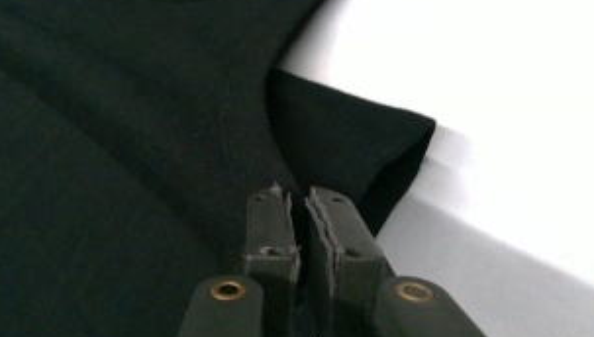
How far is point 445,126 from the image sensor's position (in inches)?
6.22

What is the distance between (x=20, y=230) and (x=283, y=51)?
16.6cm

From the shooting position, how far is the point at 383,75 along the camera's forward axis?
0.18 meters

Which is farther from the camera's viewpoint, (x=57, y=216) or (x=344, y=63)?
(x=57, y=216)

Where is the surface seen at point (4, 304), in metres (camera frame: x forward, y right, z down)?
(0.195, -0.146, 0.068)

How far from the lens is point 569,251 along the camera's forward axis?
0.13 m

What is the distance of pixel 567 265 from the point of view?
12.9 centimetres

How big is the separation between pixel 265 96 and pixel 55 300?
13.4 centimetres

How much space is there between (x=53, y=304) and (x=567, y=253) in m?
0.20

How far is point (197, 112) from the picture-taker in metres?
0.19

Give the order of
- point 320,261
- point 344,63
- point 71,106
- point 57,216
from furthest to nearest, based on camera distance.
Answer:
point 71,106
point 57,216
point 344,63
point 320,261

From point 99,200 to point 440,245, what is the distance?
15.5cm

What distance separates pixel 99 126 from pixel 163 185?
0.207 ft

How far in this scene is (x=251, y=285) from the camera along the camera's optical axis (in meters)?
0.07

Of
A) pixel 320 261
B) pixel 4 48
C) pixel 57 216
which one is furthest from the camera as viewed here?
pixel 4 48

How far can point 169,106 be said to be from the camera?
0.20m

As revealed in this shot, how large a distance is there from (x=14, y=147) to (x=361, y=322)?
9.88 inches

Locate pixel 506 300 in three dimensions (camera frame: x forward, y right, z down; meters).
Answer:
(0.130, 0.061, 0.039)

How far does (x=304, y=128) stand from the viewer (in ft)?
0.57

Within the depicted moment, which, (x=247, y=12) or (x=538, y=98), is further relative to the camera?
(x=247, y=12)

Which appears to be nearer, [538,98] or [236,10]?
[538,98]

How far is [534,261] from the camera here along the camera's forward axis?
13.2 centimetres

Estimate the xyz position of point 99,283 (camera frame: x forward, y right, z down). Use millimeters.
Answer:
(178, -88, 51)
